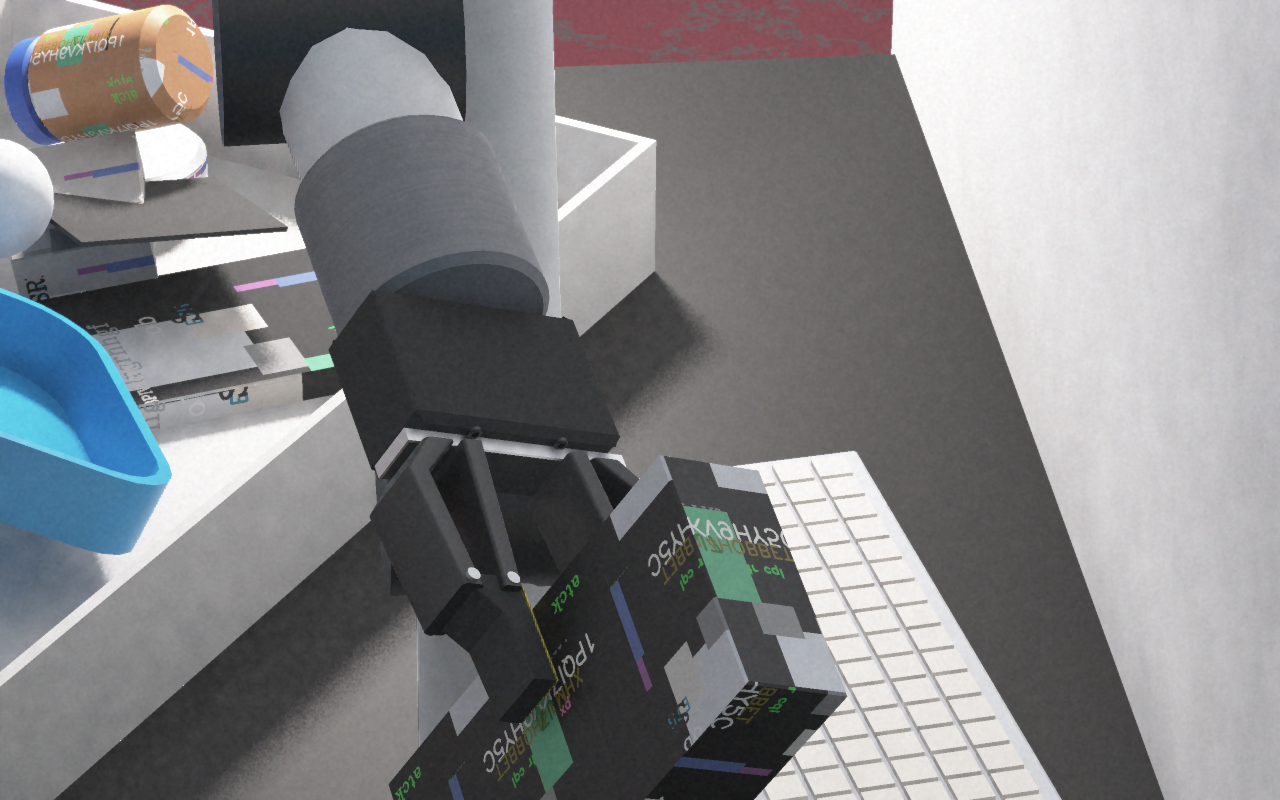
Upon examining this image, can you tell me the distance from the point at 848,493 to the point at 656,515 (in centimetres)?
72.9

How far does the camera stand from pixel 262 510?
6.430 ft

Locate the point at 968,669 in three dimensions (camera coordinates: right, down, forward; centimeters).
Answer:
(14.4, 11.8, 192.6)

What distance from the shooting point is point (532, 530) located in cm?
166.3

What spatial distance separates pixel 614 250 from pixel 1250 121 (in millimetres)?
615

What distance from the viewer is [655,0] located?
4.188 m

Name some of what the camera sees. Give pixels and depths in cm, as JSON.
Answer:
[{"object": "jar", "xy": [109, 76], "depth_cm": 222.4}]

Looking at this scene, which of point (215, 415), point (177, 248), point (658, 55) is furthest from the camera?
point (658, 55)

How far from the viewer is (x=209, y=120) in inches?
93.04

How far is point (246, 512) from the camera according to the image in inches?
76.66

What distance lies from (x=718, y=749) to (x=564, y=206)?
35.20 inches

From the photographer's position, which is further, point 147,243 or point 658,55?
point 658,55

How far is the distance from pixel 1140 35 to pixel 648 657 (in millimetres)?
611

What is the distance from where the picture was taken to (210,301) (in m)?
2.201

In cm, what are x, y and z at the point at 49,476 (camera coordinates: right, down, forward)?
(-25.8, 3.3, 192.8)

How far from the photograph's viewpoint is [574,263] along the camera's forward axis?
85.99 inches

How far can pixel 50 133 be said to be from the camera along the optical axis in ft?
7.439

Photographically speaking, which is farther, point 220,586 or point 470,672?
point 220,586
